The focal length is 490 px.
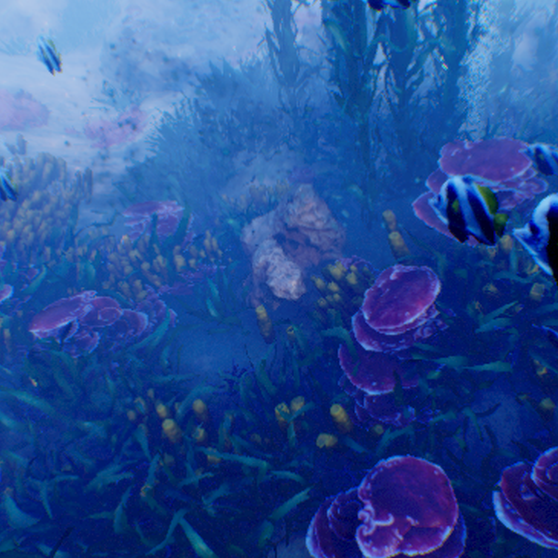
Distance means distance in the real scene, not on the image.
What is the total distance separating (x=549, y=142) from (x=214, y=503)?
796 centimetres

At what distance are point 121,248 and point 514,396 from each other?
23.5ft

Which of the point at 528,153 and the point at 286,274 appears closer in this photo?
the point at 528,153

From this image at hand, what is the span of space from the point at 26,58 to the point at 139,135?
938 centimetres

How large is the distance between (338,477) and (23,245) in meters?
6.83

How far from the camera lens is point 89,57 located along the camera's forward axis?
21.9 m

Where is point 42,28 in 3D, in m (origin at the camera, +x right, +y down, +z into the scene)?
(-10.47, -11.00, 22.52)

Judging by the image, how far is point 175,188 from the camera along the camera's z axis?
36.6ft

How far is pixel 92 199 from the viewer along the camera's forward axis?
11.4 metres

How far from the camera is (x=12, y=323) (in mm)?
7387

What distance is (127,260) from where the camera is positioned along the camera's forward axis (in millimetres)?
8403

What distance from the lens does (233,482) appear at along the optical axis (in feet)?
16.9

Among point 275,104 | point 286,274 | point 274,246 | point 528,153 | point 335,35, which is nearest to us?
point 528,153

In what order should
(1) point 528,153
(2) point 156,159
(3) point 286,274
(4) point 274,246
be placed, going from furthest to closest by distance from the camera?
(2) point 156,159 > (4) point 274,246 > (3) point 286,274 > (1) point 528,153

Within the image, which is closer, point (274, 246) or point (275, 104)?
point (274, 246)

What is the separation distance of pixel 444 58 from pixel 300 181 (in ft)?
13.2

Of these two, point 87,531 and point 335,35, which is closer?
point 87,531

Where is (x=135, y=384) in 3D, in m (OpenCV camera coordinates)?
(-1.95, 1.45, 6.60)

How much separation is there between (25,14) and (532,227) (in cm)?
2631

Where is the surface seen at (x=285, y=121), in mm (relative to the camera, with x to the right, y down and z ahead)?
(158, -3936, 12640)

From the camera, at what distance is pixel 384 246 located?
24.7 feet

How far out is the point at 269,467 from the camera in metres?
5.01

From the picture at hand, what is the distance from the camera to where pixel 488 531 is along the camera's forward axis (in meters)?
4.34
